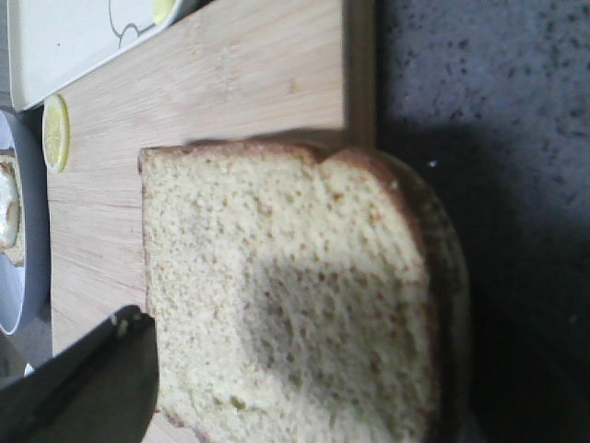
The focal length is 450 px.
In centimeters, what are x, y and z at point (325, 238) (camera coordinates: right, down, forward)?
(0.9, 0.7, 12.1)

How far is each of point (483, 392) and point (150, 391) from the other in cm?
7.8

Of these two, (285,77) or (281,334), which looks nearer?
(281,334)

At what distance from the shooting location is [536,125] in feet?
0.38

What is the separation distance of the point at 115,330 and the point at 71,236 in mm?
267

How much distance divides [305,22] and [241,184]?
56 mm

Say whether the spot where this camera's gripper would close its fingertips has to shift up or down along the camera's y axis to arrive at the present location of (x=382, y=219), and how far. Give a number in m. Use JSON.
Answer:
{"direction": "up", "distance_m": 0.030}

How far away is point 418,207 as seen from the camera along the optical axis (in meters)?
0.10

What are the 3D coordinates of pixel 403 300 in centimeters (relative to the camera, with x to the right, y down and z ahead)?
(2.6, 2.1, 10.5)

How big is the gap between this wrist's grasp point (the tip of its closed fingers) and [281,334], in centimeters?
2.2

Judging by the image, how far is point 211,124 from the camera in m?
0.19

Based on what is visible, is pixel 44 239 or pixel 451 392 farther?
pixel 44 239

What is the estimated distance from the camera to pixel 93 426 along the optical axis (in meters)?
0.09

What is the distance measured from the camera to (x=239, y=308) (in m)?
0.15

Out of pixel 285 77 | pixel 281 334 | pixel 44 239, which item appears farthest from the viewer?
pixel 44 239

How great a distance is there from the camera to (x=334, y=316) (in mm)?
120

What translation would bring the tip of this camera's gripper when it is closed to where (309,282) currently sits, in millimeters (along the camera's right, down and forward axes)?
(2, -12, 10)

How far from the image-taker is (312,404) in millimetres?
128

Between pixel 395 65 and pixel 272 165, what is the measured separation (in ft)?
0.17

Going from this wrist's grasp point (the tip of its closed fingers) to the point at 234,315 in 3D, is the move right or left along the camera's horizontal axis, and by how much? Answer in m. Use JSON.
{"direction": "left", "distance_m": 0.023}

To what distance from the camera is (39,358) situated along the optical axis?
47.1 cm

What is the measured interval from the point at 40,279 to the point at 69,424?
0.39 m

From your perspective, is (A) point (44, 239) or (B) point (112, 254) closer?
(B) point (112, 254)

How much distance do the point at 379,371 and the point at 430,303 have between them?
0.02 m

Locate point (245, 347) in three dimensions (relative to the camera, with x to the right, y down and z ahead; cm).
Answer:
(-1.5, 4.5, 15.2)

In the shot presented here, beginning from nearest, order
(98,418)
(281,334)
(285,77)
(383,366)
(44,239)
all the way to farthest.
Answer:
1. (98,418)
2. (383,366)
3. (281,334)
4. (285,77)
5. (44,239)

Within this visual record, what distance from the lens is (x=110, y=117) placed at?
0.27 m
